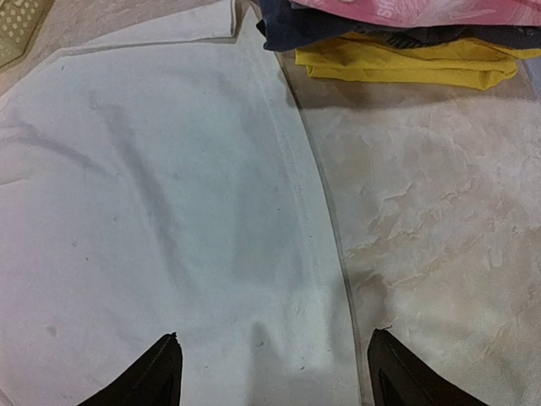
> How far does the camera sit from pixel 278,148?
20.9cm.
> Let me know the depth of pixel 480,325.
17.2cm.
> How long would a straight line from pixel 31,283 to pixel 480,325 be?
40.3cm.
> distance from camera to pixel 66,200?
21.7cm.
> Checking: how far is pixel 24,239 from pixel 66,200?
7.4cm.
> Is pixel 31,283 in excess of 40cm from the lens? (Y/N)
N.
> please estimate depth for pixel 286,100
21.6cm.
